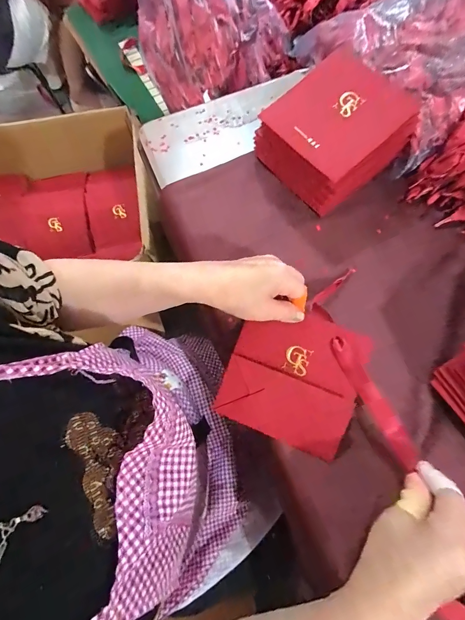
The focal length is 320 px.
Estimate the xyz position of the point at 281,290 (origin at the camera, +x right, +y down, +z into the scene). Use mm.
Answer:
(49, -20, 324)

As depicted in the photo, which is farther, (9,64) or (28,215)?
(9,64)

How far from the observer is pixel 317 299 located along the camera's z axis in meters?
0.39

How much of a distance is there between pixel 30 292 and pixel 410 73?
0.51 metres

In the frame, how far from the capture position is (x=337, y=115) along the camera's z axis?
404 mm

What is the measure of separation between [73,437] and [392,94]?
1.654 feet

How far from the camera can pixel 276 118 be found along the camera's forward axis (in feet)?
1.35

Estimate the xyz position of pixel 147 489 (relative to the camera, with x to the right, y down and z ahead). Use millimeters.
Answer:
(-67, 141, 254)

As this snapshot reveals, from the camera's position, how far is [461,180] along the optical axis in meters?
0.42

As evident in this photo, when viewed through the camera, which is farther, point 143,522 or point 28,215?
point 28,215

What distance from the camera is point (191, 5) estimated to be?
580mm

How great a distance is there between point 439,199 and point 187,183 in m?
0.35

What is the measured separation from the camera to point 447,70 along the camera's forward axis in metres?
0.40

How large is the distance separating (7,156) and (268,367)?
0.79 m

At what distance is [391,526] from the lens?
0.907 ft

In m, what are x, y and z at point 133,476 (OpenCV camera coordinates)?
(-0.077, 0.129, 0.251)

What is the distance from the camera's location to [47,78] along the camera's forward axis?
1763 millimetres

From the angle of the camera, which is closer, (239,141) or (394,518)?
(394,518)

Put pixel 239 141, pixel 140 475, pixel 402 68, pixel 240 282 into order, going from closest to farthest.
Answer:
pixel 140 475 → pixel 240 282 → pixel 402 68 → pixel 239 141

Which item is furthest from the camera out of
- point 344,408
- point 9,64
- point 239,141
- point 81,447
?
point 9,64

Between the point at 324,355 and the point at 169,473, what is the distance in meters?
0.20

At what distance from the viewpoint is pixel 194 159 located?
48.7 centimetres

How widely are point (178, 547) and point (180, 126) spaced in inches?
21.58
